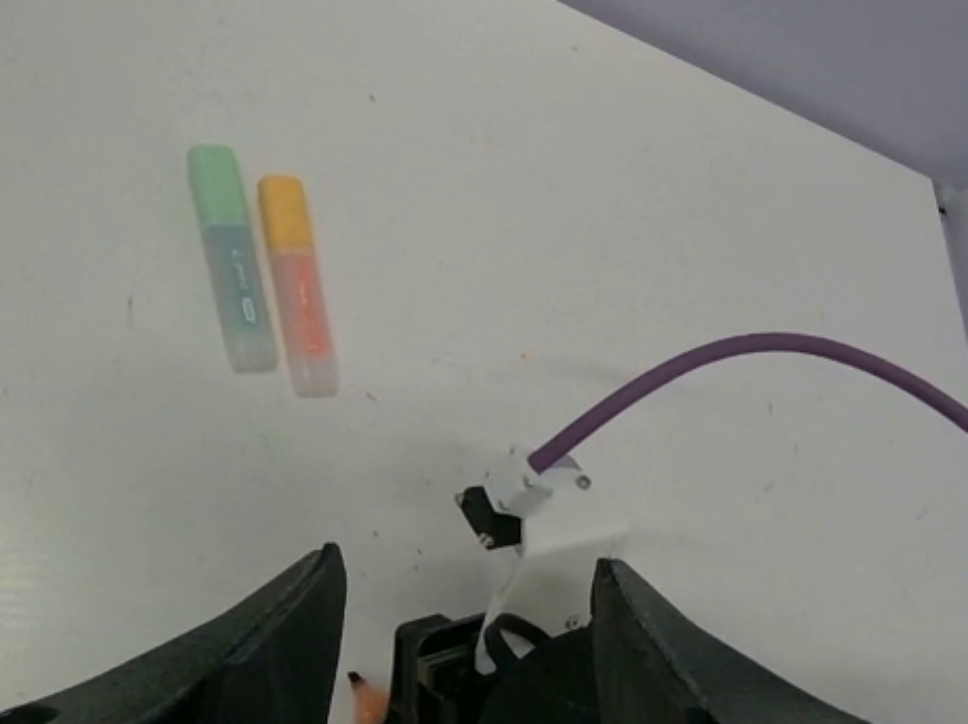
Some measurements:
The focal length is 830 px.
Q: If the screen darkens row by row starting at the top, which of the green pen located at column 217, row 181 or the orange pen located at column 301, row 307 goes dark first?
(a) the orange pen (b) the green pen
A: (b) the green pen
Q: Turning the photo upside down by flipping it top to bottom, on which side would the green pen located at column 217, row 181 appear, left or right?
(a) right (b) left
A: (b) left
